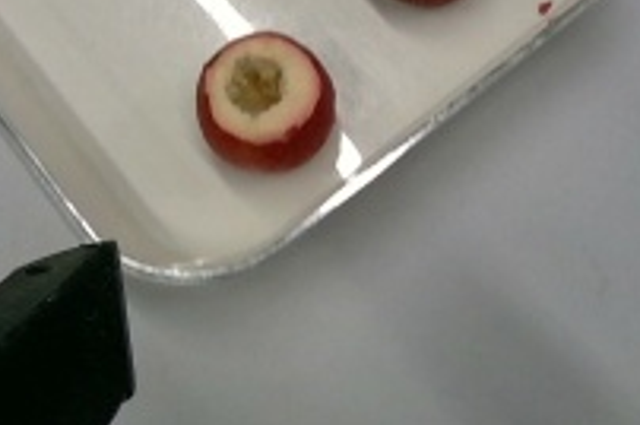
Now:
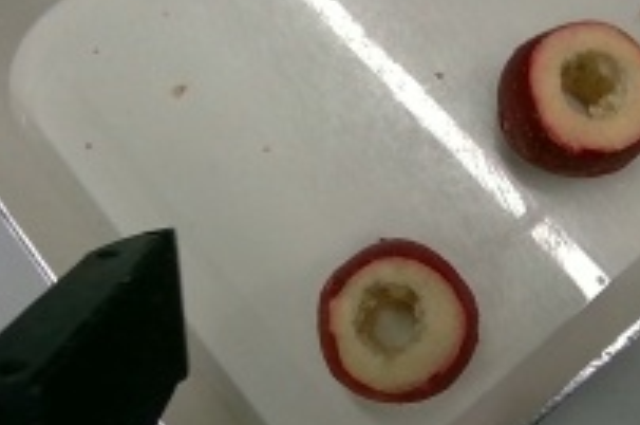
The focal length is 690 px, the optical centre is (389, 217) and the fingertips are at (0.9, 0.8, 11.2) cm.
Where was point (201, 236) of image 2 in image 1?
[101, 53]
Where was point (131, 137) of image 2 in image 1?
out of view
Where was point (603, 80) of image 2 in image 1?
out of view
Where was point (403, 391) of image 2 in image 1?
[265, 142]
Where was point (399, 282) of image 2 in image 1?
[266, 56]
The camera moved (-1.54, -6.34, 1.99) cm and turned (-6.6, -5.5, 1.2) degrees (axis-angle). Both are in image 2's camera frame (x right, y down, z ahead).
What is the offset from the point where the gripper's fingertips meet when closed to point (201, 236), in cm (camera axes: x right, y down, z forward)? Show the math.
Same point in image 1: (101, 53)
Lens distortion: small
Corrected for the turn = (101, 53) rotated by (6.6, 5.5, -1.2) degrees = (164, -21)
Shift in y = -21 - 236 = -257 px
Pixels from centre = -21 - 217 = -238 px
Depth = (focal length * move down - pixels from centre * move ahead) / shift = (690 * (-6.34) - (-238) * 1.99) / (-257) = (-4374.6 - (-473.62)) / (-257) = -3900.98 / (-257) = 15.2 cm
Right of the camera = (x - centre x) * depth / focal length = (201 - 389) * 15.2 / 690 = -4.1 cm
Down from the camera = (y - centre y) * depth / focal length = (236 - 217) * 15.2 / 690 = 0.4 cm
From the fingertips = (right, down, depth) - fingertips = (-4.1, 0.4, 15.2) - (0.9, 0.8, 11.2) = (-5.0, -0.4, 4.0) cm
If I closed now, would that point be between the fingertips? no
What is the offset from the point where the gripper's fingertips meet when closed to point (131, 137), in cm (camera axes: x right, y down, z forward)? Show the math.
Same point in image 1: out of view, so can't triangulate
Estimated depth ~ 15.7 cm
Right of the camera = (x - centre x) * depth / focal length = (131 - 389) * 15.7 / 690 = -5.9 cm
Down from the camera = (y - centre y) * depth / focal length = (137 - 217) * 15.7 / 690 = -1.8 cm
From the fingertips = (right, down, depth) - fingertips = (-5.9, -1.8, 15.7) - (0.9, 0.8, 11.2) = (-6.8, -2.6, 4.5) cm
If I closed now, would that point be between the fingertips? no
